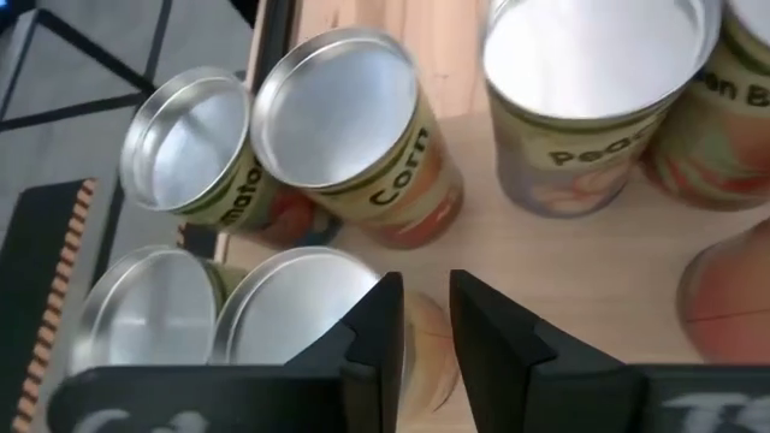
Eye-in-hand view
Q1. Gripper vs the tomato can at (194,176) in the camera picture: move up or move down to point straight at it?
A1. up

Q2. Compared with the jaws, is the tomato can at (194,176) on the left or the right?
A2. left

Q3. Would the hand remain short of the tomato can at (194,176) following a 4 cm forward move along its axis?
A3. Yep.

